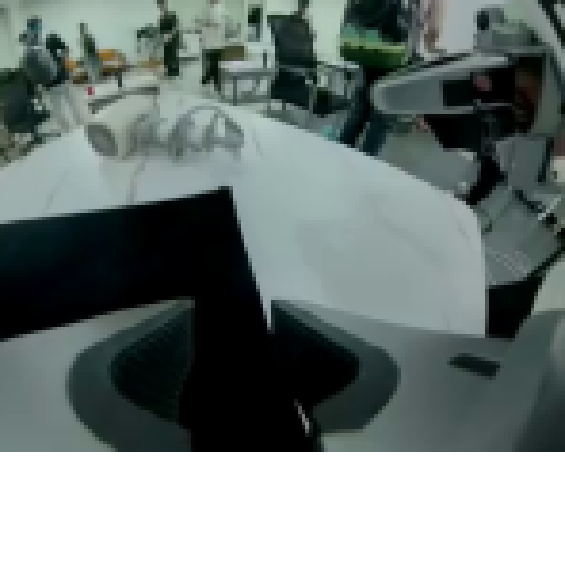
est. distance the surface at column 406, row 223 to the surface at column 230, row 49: 4490 mm
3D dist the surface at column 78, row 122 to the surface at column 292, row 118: 2761 mm
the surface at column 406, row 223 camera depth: 267 mm
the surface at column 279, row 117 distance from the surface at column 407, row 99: 2361 mm
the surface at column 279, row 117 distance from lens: 2211 mm
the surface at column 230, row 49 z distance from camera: 3135 mm
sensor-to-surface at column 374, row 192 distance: 293 mm
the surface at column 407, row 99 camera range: 132 mm
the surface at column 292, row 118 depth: 2198 mm
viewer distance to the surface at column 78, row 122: 1748 mm
